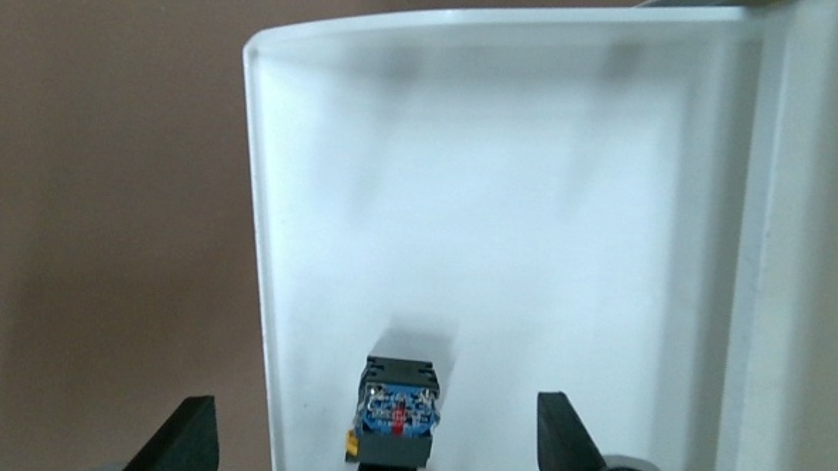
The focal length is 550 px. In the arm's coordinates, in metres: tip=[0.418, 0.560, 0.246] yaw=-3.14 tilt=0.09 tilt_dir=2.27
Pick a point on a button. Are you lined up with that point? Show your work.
Button: at (398, 430)
Going straight down, the gripper lands at: (376, 292)
Offset right in the image ≈ 0.009 m
Offset up in the image ≈ -0.054 m
Image right, in the arm's axes = (cos(yaw), sin(yaw)) = (cos(-3.14), sin(-3.14)) = (-1.000, -0.002)
Image up, in the arm's axes = (-sin(yaw), cos(yaw)) = (0.002, -1.000)
Move = offset right × image right + offset up × image up = 0.009 × (-1.000, -0.002) + (-0.054) × (0.002, -1.000) = (-0.009, 0.054) m
Target = tip + move = (0.418, 0.560) + (-0.009, 0.054) = (0.409, 0.614) m
Length of the move = √((-0.009)² + 0.054²) = 0.055 m
Lined up (within 0.02 m)? 0.055 ≥ 0.02, so no
